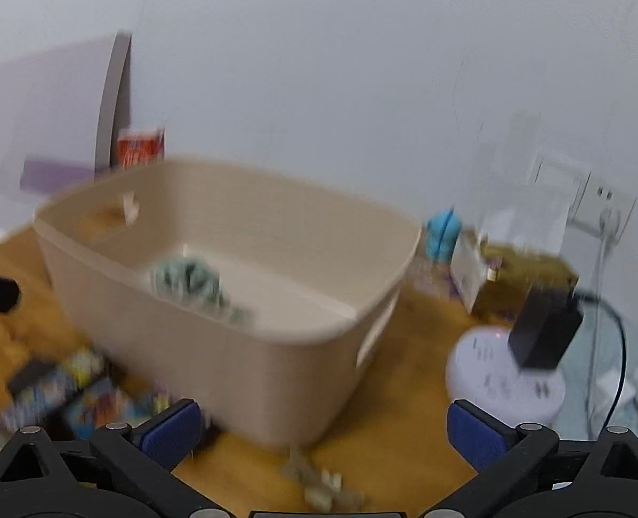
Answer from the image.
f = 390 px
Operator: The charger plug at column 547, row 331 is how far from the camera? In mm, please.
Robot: 277 mm
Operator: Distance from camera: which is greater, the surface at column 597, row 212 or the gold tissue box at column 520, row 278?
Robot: the surface at column 597, row 212
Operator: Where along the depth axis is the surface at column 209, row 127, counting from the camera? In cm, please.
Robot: 70.0 cm
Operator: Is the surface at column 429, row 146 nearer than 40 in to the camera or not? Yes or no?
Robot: yes
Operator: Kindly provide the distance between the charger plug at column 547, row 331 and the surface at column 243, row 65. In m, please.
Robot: 0.608 m
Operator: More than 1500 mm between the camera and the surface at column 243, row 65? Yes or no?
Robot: no
